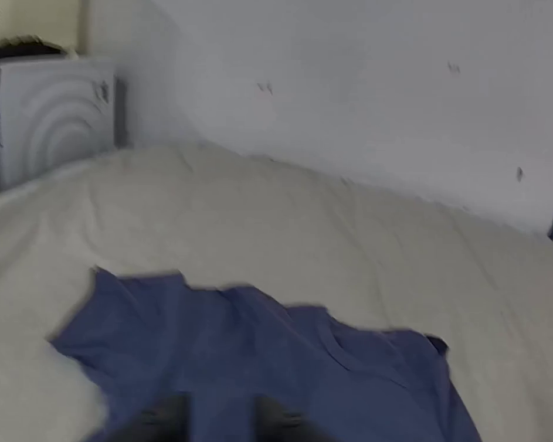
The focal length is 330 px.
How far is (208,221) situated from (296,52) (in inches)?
31.44

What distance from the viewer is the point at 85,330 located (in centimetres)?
32.7

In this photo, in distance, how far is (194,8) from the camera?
112.7cm

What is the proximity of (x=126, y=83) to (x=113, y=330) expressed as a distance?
4.330ft

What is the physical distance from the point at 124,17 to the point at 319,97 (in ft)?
3.027

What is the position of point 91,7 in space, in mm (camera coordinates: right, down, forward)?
(-823, -1044, 1211)

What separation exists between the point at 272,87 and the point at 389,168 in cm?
50.9

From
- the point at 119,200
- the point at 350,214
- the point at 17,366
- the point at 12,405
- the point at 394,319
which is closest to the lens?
the point at 12,405

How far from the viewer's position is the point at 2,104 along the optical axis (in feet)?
2.278

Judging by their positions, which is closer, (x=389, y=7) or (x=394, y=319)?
(x=394, y=319)

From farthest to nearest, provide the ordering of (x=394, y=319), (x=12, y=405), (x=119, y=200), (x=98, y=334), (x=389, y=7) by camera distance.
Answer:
(x=389, y=7) → (x=119, y=200) → (x=394, y=319) → (x=98, y=334) → (x=12, y=405)

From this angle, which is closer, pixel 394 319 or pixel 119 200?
pixel 394 319

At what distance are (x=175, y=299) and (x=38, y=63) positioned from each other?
0.928m

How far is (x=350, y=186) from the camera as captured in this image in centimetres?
101.7

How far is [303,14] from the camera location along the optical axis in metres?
1.050

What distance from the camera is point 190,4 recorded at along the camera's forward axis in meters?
1.122

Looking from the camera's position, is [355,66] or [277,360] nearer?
[277,360]

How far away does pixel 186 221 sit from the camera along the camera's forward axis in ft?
2.019

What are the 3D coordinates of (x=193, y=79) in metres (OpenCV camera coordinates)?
(-0.316, -0.574, 1.239)

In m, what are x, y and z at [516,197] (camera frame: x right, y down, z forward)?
(0.901, -0.103, 1.059)

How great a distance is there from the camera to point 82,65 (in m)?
0.979

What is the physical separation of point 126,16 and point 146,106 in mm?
435

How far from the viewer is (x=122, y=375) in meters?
0.285
